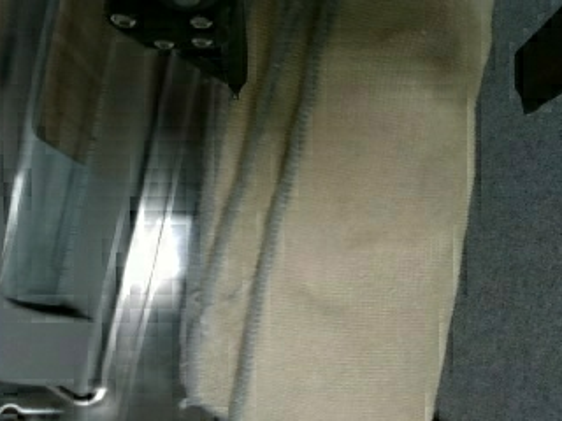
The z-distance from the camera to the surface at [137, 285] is 21.7 centimetres.
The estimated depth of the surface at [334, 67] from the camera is 19.6 centimetres.
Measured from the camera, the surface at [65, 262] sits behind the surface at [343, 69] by 3.1 centimetres.
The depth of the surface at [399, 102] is 20.3 centimetres.
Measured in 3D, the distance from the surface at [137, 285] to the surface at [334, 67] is 11.4 centimetres.
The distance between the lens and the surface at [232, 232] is 20.4 centimetres.
